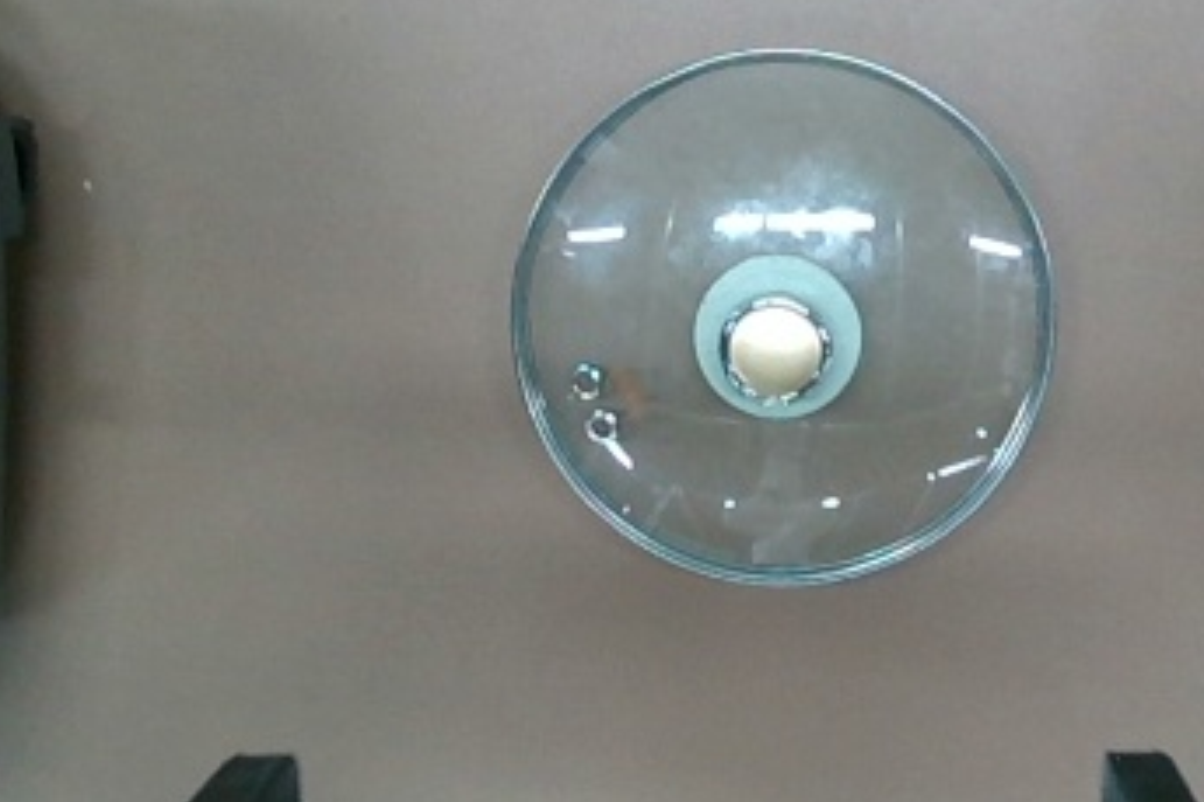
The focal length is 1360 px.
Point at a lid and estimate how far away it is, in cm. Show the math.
Location: (785, 274)
Edges: (516, 318), (1051, 318)
Apparent size = 1051 - 516 = 535 px
Real size ≈ 23.7 cm
Distance = focal length * real size / apparent size = 1360 * 23.7 / 535 = 60.2 cm
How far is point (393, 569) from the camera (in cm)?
62.2
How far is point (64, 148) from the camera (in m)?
0.603
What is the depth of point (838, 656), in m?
0.621
